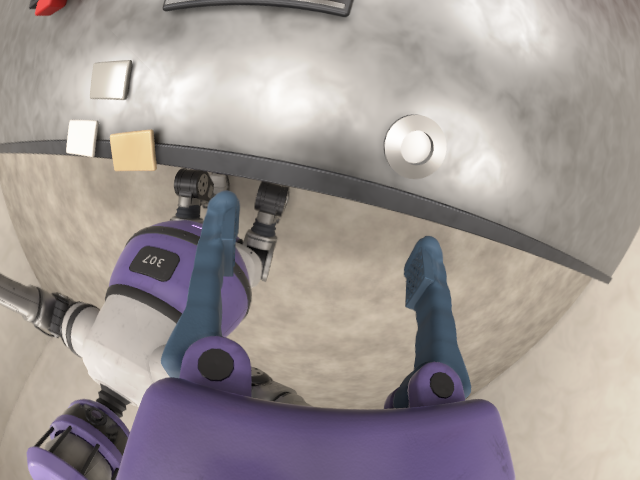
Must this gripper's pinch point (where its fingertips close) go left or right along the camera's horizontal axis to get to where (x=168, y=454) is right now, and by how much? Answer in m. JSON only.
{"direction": "left", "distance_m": 0.030}

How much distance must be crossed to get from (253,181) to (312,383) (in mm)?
2403

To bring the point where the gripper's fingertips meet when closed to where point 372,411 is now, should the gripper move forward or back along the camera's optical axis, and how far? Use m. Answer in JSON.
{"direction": "back", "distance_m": 0.095}

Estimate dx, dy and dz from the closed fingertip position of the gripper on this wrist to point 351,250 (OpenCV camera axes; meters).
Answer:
(0.183, 0.066, 1.295)

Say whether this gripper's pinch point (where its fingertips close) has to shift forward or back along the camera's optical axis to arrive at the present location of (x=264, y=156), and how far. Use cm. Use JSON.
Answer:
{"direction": "forward", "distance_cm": 17.3}

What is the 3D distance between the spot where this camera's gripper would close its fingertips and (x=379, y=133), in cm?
21.6

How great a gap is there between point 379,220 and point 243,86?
3.763 ft

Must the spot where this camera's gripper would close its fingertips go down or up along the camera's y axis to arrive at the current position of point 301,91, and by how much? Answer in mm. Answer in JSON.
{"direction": "up", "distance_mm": 181}

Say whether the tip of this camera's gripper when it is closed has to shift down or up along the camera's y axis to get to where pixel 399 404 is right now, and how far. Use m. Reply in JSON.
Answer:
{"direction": "down", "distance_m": 0.056}

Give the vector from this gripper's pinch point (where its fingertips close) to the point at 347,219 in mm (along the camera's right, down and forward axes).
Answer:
(146, -109, 1182)

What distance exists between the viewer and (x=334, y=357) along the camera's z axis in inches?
83.78

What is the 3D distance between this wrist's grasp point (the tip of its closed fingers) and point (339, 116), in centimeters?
21.0

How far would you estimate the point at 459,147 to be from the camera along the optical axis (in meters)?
0.288

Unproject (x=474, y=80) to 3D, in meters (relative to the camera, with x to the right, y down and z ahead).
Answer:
(0.212, -0.219, 0.231)

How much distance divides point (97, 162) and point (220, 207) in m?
1.854

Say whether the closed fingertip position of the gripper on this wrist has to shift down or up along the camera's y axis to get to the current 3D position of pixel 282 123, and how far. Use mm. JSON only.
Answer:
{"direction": "up", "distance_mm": 147}

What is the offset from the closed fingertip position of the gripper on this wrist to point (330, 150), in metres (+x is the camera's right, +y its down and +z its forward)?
(0.009, -0.114, 0.167)

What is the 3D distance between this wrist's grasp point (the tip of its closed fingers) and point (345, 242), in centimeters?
127.3

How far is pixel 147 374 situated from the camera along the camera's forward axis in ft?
0.980

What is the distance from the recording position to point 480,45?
20.0cm
